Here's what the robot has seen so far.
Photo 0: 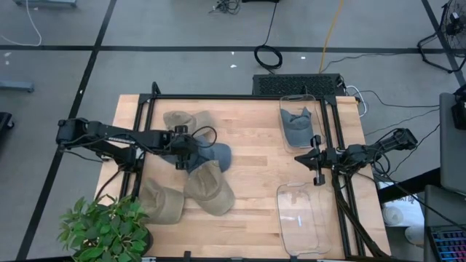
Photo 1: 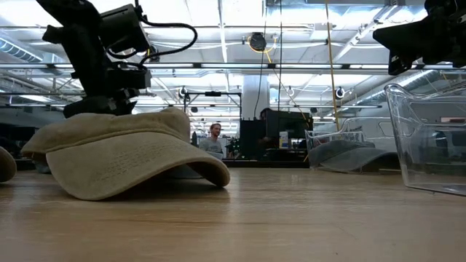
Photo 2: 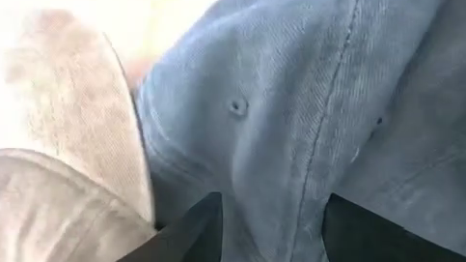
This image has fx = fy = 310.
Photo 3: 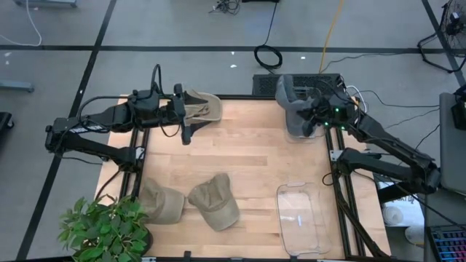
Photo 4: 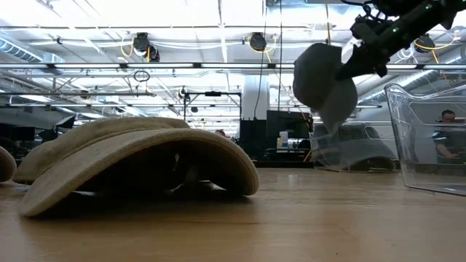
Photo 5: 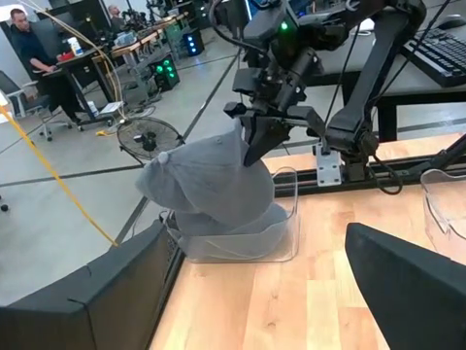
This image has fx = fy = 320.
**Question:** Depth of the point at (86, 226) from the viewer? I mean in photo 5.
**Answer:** 2515 mm

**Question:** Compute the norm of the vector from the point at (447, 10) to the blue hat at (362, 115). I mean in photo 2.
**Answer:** 51 mm

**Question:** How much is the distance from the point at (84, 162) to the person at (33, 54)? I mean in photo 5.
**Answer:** 1587 mm

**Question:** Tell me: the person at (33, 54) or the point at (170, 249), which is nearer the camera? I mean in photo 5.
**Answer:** the point at (170, 249)

